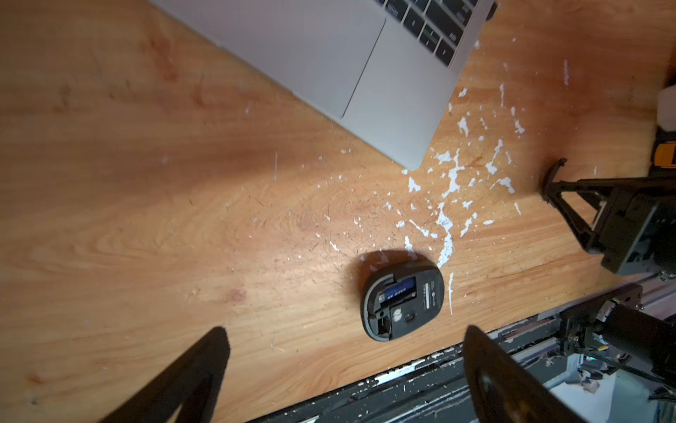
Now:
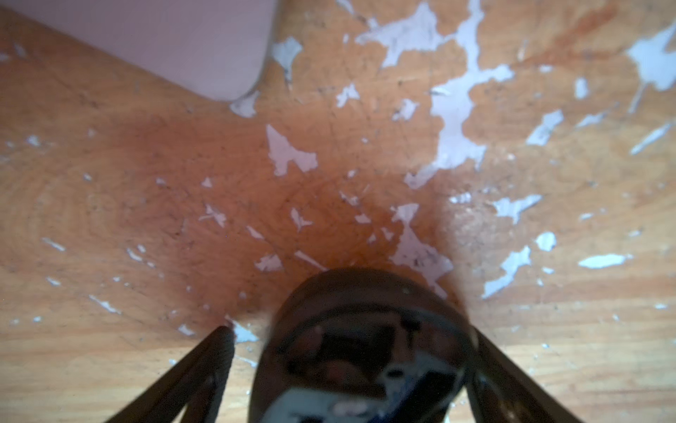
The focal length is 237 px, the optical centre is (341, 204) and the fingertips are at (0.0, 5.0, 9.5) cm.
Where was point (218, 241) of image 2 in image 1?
[386, 216]
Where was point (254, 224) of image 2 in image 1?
[399, 209]
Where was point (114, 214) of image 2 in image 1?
[355, 204]
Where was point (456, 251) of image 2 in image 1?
[453, 219]
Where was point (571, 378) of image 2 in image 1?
[486, 271]
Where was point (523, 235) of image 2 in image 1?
[469, 213]
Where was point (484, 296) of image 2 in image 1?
[460, 236]
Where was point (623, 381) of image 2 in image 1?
[500, 271]
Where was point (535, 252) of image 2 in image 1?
[472, 219]
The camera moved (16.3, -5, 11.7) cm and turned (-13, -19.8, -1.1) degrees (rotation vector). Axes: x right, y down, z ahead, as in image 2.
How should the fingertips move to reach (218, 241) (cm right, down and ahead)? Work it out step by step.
Same point in image 1: (386, 216)
Lens distortion: small
Corrected for the turn = (386, 216) rotated by (13, 19.8, 1.1) degrees = (483, 161)
Disparity in x = 483 − 218 = 265 px
Pixels from centre = 483 − 341 = 142 px
Depth = (focal length × move right − pixels from centre × move ahead) / disparity = (237 × 16.3 − 142 × 11.7) / 265 = (3863.1 − 1661.4) / 265 = 2201.7 / 265 = 8.3 cm
Right of the camera = (x − centre x) × depth / focal length = (218 − 341) × 8.3 / 237 = -4.3 cm
Down from the camera = (y − centre y) × depth / focal length = (241 − 204) × 8.3 / 237 = 1.3 cm
From the fingertips = (right, down, depth) − fingertips = (-4.3, 1.3, 8.3) − (0.0, 5.0, 9.5) = (-4.3, -3.7, -1.2) cm
Between the fingers? no
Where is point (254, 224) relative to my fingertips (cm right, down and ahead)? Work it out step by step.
Same point in image 1: (399, 209)
Lens distortion: small
Corrected for the turn = (399, 209) rotated by (13, 19.8, 1.1) degrees = (502, 152)
Disparity in x = 502 − 254 = 248 px
Pixels from centre = 502 − 341 = 161 px
Depth = (focal length × move right − pixels from centre × move ahead) / disparity = (237 × 16.3 − 161 × 11.7) / 248 = (3863.1 − 1883.7) / 248 = 1979.4 / 248 = 8.0 cm
Right of the camera = (x − centre x) × depth / focal length = (254 − 341) × 8.0 / 237 = -2.9 cm
Down from the camera = (y − centre y) × depth / focal length = (224 − 204) × 8.0 / 237 = 0.7 cm
From the fingertips = (right, down, depth) − fingertips = (-2.9, 0.7, 8.0) − (0.0, 5.0, 9.5) = (-2.9, -4.3, -1.5) cm
Between the fingers? no
